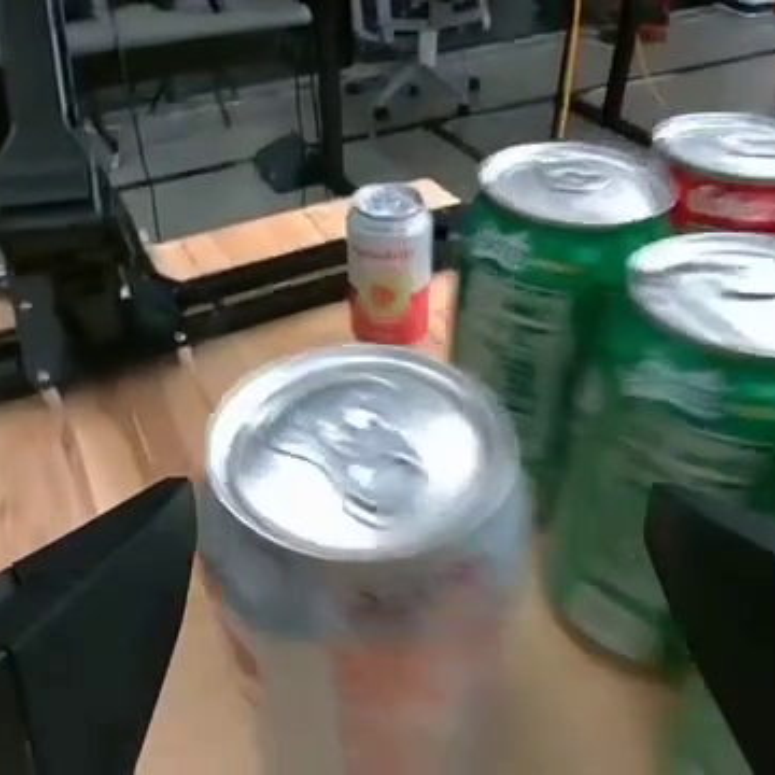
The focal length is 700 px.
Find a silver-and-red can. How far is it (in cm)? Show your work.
Location: (390, 229)
Edge pixels: (349, 263), (431, 263)
Size in pixels = 431 - 349 = 82 px
Actual size ~ 6.4 cm
Depth = focal length * actual size / size in pixels = 700 * 6.4 / 82 = 54.6 cm
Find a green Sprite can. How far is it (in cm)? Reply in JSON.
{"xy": [750, 330], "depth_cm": 15.1}
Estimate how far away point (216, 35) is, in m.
0.842
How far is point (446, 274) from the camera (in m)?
0.666
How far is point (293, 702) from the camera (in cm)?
13.4
